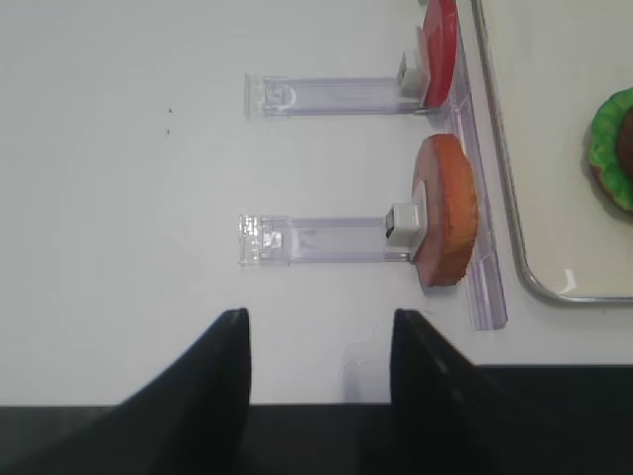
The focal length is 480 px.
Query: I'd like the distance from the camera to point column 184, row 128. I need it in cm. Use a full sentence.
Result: From the viewpoint of this photo, point column 184, row 128 is 39.4 cm away.
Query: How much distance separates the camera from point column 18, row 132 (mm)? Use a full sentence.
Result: The camera sees point column 18, row 132 at a depth of 392 mm.
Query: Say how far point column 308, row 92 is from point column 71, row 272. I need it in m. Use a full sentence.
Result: Point column 308, row 92 and point column 71, row 272 are 0.228 m apart.
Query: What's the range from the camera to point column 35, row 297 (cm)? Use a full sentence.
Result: The distance between the lens and point column 35, row 297 is 34.3 cm.
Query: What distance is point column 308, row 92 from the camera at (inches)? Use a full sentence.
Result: Relative to the camera, point column 308, row 92 sits at a depth of 16.0 in.
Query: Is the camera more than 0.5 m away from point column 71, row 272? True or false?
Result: false
